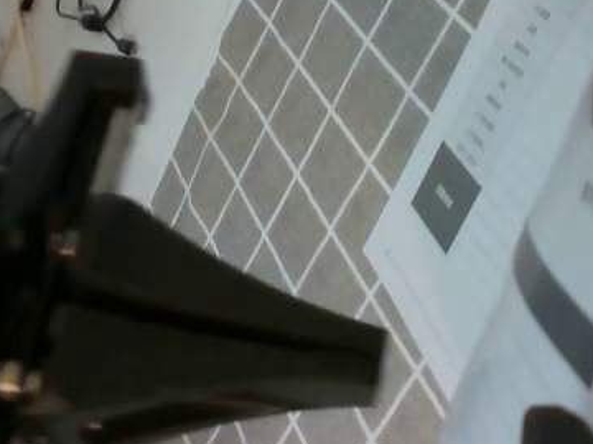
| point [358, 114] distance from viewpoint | 469 millimeters |
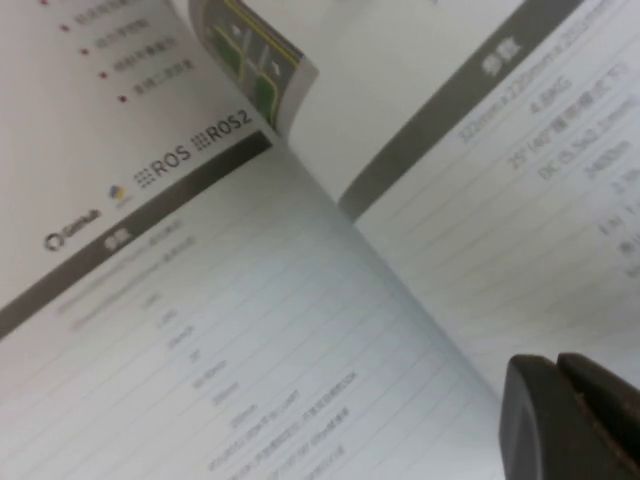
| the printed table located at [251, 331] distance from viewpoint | 207 millimeters |
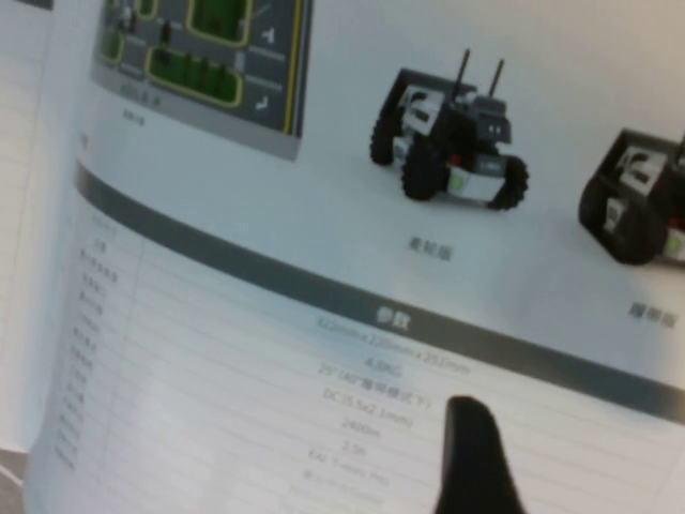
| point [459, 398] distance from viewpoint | 112 millimeters |
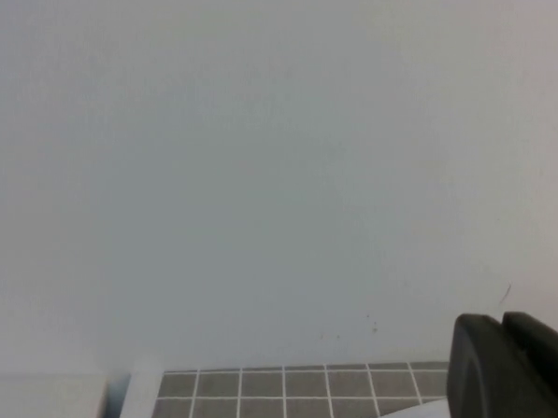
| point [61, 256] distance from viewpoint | 578 millimeters |
